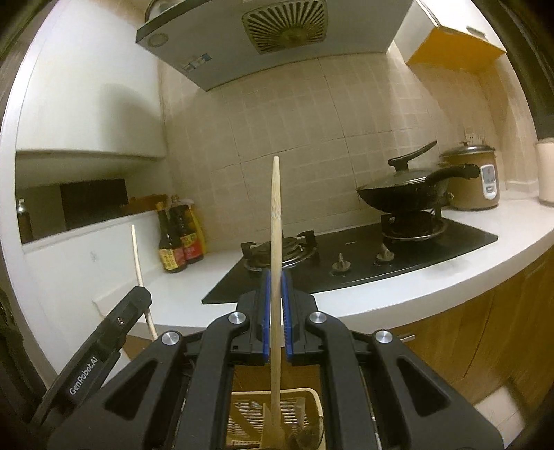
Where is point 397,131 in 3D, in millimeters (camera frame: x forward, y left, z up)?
(742, -525, 405)

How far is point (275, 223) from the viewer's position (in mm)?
145

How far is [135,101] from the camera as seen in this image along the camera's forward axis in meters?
0.69

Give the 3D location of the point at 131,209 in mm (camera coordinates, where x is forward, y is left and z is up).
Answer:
(777, 628, 69)

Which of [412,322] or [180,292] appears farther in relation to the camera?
[180,292]

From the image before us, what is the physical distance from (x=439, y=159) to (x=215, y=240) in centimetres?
108.0

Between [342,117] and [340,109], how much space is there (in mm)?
37

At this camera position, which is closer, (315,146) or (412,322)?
(412,322)

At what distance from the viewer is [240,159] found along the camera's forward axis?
878 mm

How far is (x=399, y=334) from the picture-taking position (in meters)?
0.30

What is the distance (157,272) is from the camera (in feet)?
2.38

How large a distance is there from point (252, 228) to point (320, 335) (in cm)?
86.3

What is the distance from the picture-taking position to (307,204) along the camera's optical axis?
870 millimetres

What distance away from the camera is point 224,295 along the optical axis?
1.508 feet

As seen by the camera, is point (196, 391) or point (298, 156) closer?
point (196, 391)

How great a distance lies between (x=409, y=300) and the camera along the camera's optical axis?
0.27 m

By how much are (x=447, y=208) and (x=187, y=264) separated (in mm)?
1111

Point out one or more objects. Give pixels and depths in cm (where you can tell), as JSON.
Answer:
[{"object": "white counter", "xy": [398, 287], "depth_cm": 31.5}, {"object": "lidded black pan", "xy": [405, 194], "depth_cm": 46.0}, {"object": "black gas hob", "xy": [346, 256]}, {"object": "single wooden chopstick", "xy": [275, 215], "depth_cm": 14.7}, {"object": "slatted beige utensil basket", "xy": [312, 393], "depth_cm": 13.8}, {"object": "rice cooker", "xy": [474, 180]}]
